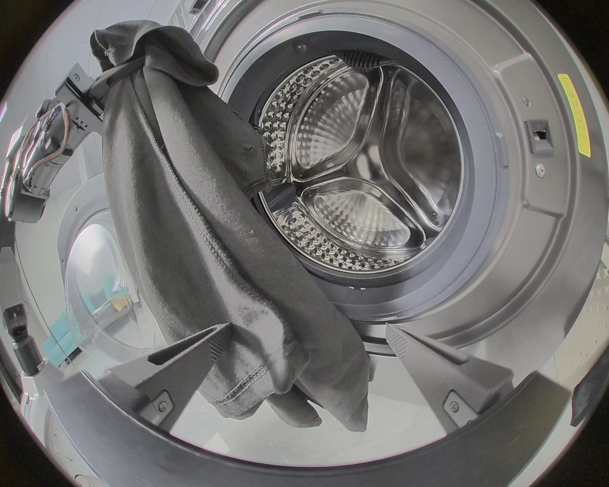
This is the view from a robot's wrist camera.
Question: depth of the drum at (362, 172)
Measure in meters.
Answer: 0.369 meters.

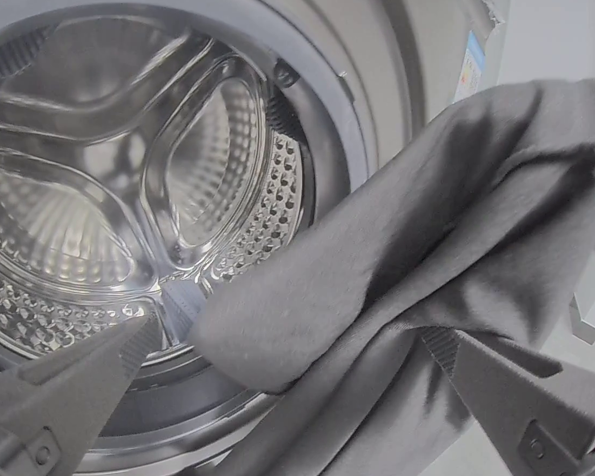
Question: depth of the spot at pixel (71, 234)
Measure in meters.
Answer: 0.337 meters.

